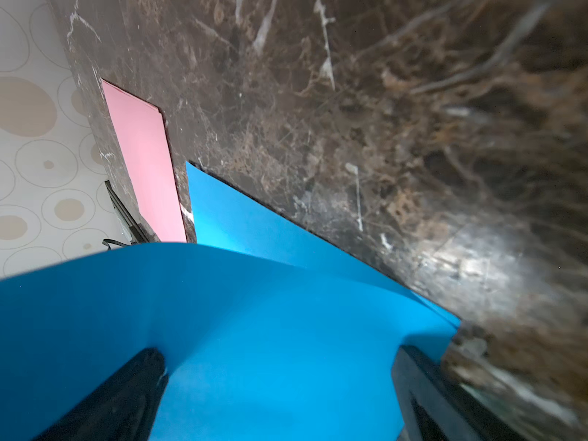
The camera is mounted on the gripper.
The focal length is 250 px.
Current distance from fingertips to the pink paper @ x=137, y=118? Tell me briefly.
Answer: My estimate: 25.7 centimeters.
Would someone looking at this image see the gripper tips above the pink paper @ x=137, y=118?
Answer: No.
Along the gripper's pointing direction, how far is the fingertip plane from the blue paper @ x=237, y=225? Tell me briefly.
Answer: About 8.2 centimeters, forward only.
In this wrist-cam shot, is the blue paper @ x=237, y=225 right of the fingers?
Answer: no
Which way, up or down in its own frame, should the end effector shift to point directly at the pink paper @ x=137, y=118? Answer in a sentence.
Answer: Go up.
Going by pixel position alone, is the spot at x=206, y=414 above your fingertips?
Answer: No.
